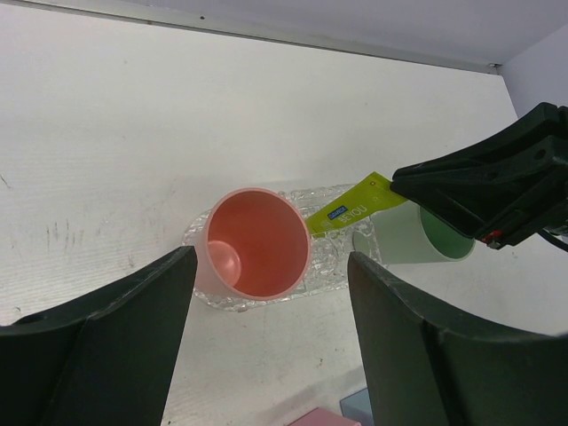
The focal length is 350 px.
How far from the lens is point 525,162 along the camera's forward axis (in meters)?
0.230

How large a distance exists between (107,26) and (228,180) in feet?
0.729

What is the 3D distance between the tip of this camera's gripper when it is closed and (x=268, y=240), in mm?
183

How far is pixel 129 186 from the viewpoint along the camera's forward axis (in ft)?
1.182

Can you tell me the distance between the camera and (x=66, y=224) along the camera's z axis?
326 mm

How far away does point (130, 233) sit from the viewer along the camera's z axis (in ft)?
1.146

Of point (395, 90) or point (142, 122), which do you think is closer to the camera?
point (142, 122)

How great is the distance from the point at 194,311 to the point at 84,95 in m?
0.253

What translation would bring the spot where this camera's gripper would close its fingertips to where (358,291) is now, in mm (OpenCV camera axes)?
(33, 10, -23)

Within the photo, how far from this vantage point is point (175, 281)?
123 mm

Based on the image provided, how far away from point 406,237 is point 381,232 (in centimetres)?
4.1

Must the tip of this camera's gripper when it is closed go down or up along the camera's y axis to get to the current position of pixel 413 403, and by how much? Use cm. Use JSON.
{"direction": "down", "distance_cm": 2.3}

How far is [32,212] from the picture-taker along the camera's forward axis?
1.038ft

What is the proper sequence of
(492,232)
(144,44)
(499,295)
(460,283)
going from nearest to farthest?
(492,232), (144,44), (460,283), (499,295)

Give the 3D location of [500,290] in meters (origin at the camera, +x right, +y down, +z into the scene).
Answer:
(0.368, 0.124, 0.583)

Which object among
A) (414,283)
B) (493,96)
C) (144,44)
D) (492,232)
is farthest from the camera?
(493,96)

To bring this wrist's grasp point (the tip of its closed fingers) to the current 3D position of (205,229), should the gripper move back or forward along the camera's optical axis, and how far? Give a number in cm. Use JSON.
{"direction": "forward", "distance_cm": 10.0}

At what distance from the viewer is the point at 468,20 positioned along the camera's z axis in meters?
0.618

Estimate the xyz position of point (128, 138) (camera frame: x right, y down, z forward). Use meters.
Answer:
(-0.165, -0.085, 0.372)

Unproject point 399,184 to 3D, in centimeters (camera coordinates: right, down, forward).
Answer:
(10.0, -2.8, 29.6)

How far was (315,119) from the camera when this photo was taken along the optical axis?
497 millimetres

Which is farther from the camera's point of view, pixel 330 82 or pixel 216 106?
pixel 330 82

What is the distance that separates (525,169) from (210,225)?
0.250 m

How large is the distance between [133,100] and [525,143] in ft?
1.229

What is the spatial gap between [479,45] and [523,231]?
0.624 m

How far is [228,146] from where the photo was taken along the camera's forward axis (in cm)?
42.4
